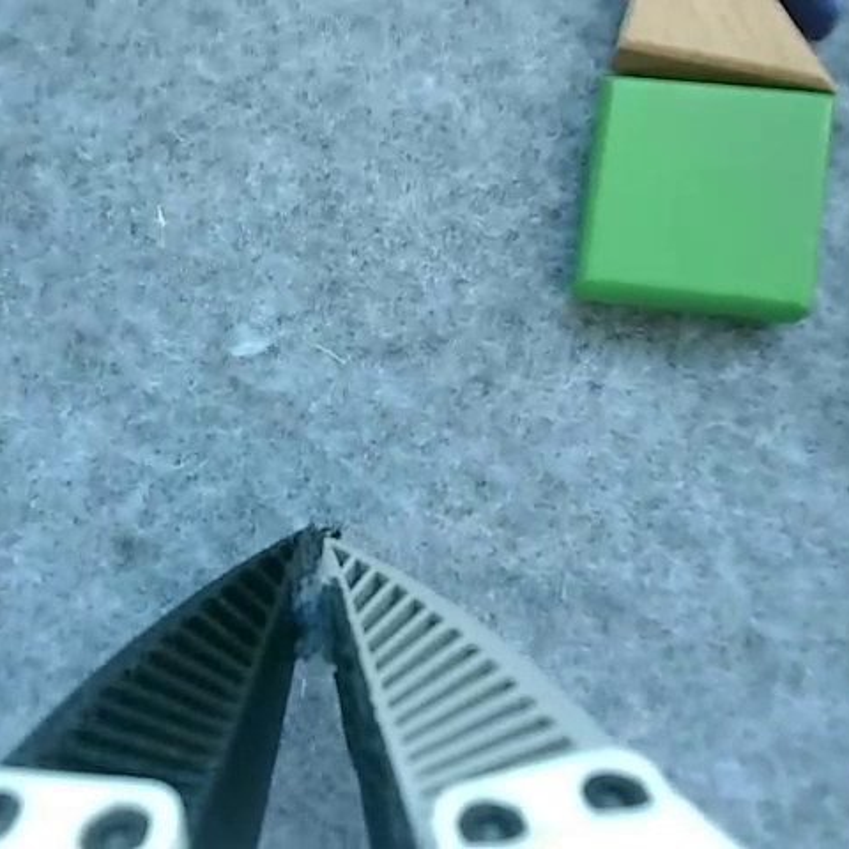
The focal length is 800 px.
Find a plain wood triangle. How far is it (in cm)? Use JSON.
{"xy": [680, 39], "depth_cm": 12.5}
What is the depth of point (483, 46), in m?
0.137
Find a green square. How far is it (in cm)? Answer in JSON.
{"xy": [704, 207], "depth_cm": 12.1}
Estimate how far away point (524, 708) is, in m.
0.086
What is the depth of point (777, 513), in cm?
12.5
